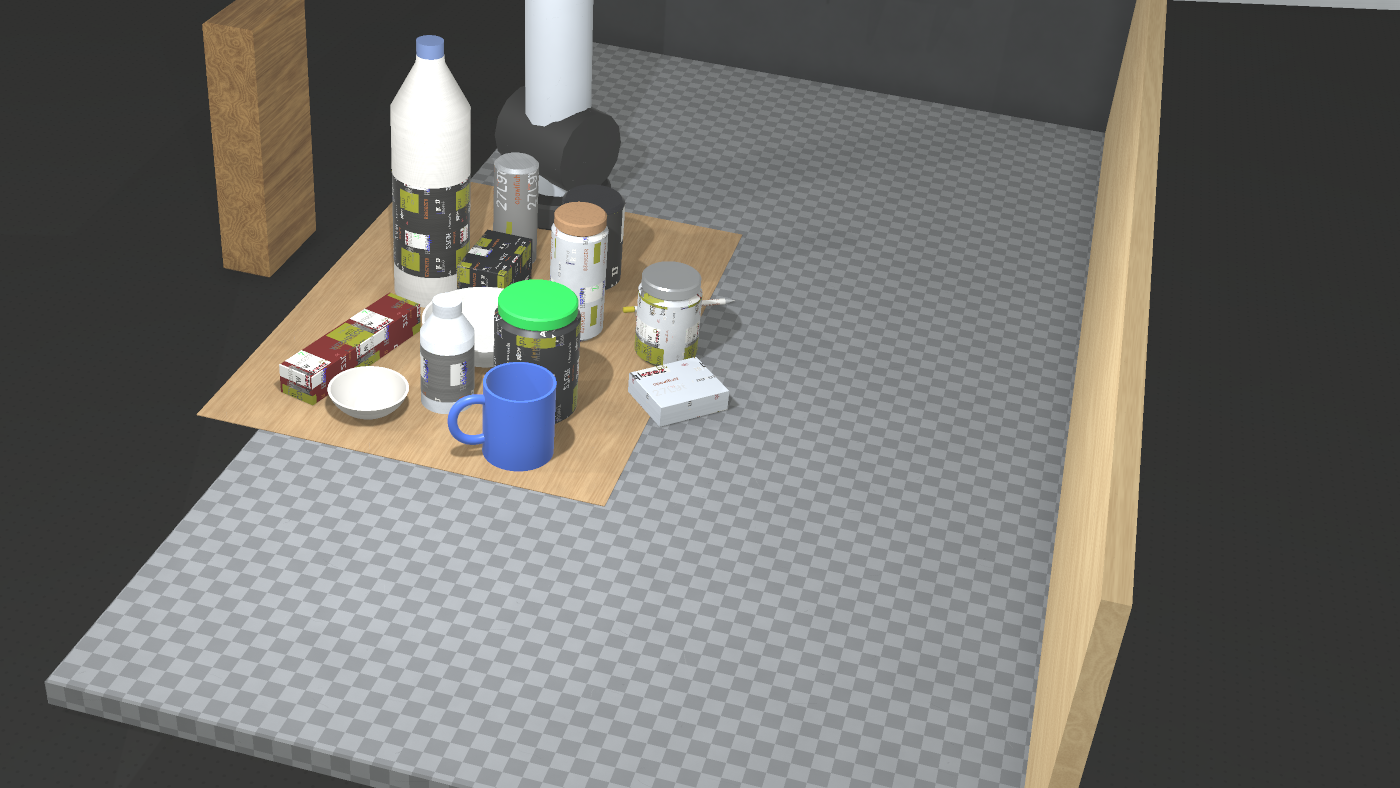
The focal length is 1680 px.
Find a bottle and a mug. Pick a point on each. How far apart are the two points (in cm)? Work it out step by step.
Bottle: at (446, 355), depth ≈ 174.0 cm
Mug: at (510, 420), depth ≈ 167.3 cm
Offset across the image ≈ 9.9 cm
Depth offset = 174.0 - 167.3 = 6.7 cm
Straight-line distance = √(offset across the image² + depth offset²) = √(9.9² + 6.7²) = 12.0 cm
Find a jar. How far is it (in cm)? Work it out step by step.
Pixel: (541, 334)
Edge pixels: (494, 350), (579, 352)
Size in pixels = √((579 - 494)² + (352 - 350)²) = 85 px
Actual size ≈ 8.7 cm
Depth = focal length × actual size / size in pixels = 1680 × 8.7 / 85 = 172.0 cm
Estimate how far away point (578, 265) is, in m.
1.857
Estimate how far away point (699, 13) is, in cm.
258.4
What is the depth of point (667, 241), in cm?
213.3
